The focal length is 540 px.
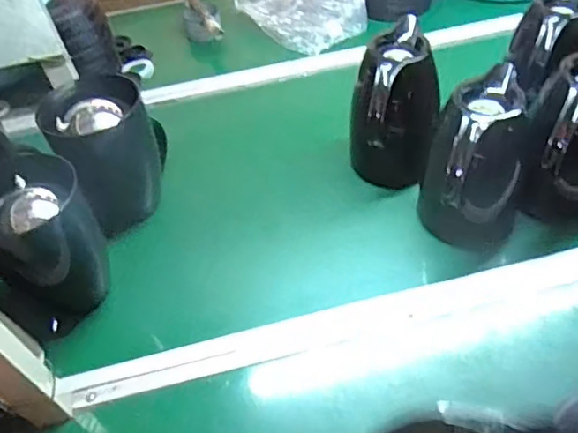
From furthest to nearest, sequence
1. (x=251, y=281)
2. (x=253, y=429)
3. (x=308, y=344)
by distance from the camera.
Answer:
(x=251, y=281) > (x=308, y=344) > (x=253, y=429)

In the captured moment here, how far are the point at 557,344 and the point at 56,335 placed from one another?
60.6 cm

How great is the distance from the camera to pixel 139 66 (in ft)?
3.42

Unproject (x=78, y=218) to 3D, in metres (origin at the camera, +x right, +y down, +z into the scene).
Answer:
(-0.245, 0.002, 0.636)

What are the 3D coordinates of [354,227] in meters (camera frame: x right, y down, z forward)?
(0.092, 0.016, 0.754)

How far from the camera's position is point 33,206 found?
0.61m

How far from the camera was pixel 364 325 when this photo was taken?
2.112ft

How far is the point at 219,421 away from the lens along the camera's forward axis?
586 millimetres

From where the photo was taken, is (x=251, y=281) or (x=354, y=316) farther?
(x=251, y=281)

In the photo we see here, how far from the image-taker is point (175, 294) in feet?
2.47

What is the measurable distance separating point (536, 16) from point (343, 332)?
50.2cm

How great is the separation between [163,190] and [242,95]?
0.26 meters

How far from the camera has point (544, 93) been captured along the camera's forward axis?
2.166 ft

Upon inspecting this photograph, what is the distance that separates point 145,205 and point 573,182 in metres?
0.58

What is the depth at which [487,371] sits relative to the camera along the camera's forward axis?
1.964 feet

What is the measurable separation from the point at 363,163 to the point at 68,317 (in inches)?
17.79

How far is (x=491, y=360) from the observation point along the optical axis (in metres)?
0.60

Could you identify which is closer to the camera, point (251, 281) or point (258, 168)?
point (251, 281)

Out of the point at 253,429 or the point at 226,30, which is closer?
the point at 253,429

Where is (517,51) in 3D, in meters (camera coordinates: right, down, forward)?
(0.319, -0.230, 0.742)

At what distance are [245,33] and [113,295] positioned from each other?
26.03 inches

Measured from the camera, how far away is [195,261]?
2.507ft

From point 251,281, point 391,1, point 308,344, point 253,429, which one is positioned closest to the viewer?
point 253,429
